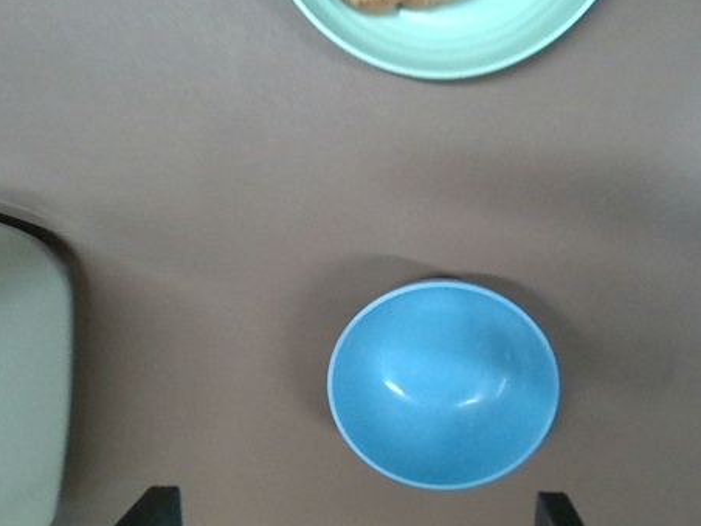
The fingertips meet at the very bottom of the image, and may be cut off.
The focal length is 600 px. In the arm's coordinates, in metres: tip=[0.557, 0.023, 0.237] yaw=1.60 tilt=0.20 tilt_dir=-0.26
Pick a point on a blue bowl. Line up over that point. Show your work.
Blue bowl: at (442, 376)
Where the gripper would land: (399, 302)
Offset right in the image ≈ 0.026 m
Offset up in the image ≈ -0.054 m
Image right, in the arm's axes = (cos(yaw), sin(yaw)) = (cos(1.60), sin(1.60)) = (-0.029, 1.000)
Image up, in the arm's axes = (-sin(yaw), cos(yaw)) = (-1.000, -0.029)
Move = offset right * image right + offset up * image up = 0.026 * (-0.029, 1.000) + (-0.054) * (-1.000, -0.029) = (0.053, 0.028) m
New position = tip + move = (0.557, 0.023) + (0.053, 0.028) = (0.610, 0.051) m
Distance to move = sqrt(0.053^2 + 0.028^2) = 0.060 m
Lined up already (within 0.02 m)? 0.060 >= 0.02, so no
